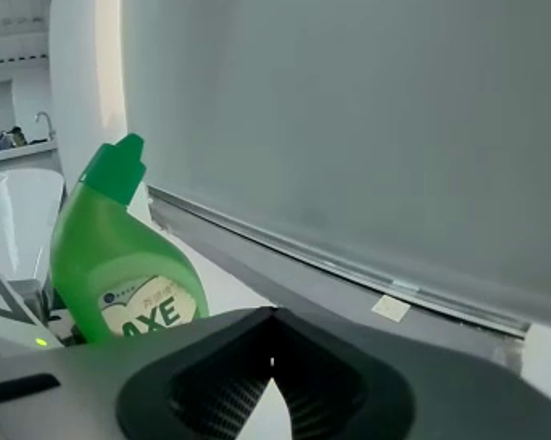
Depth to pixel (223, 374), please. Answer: roughly 7.7 cm
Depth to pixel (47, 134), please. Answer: roughly 129.0 cm
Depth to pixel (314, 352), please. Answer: roughly 8.2 cm
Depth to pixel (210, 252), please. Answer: roughly 54.2 cm
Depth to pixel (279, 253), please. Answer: roughly 47.7 cm
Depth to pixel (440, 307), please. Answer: roughly 29.2 cm
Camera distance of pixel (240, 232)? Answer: roughly 57.1 cm
